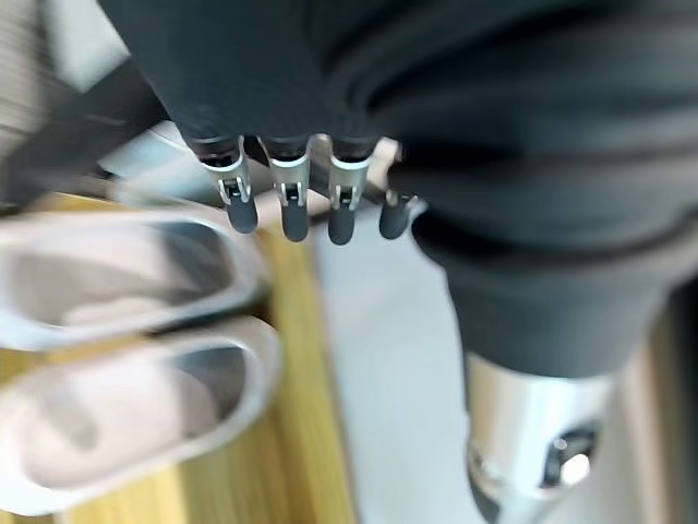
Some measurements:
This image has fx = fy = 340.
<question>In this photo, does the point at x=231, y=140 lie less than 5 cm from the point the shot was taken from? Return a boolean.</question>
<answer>false</answer>
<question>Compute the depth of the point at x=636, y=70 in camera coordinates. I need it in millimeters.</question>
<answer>37 mm from the camera.</answer>
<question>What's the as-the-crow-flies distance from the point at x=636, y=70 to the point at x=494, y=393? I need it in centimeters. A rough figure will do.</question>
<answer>approx 6 cm</answer>
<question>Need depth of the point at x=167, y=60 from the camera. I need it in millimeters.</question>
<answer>Around 63 mm.</answer>
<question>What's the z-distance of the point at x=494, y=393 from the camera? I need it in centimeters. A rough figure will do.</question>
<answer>Roughly 7 cm from the viewpoint.</answer>
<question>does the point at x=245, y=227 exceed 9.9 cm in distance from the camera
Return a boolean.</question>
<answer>true</answer>
